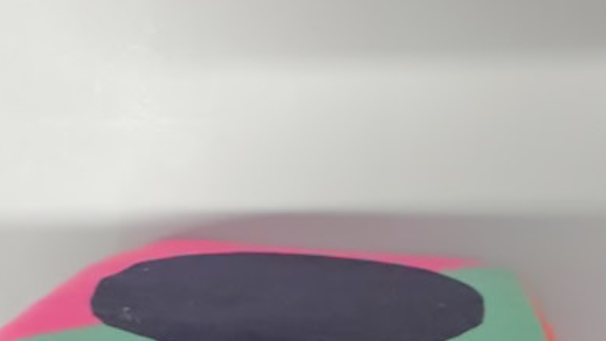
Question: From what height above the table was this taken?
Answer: about 0.157 m

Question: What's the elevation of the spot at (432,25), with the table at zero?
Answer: about 0.000 m

